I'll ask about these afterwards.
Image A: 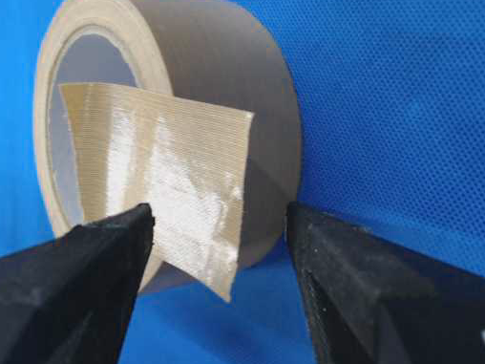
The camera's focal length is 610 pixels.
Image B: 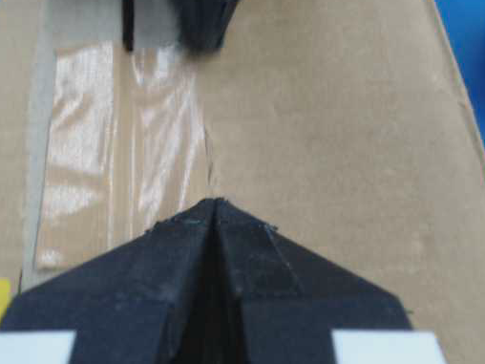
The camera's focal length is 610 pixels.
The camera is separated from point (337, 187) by 0.167 m.
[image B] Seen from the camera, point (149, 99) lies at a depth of 0.183 m.
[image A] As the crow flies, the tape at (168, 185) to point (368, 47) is 0.061 m.
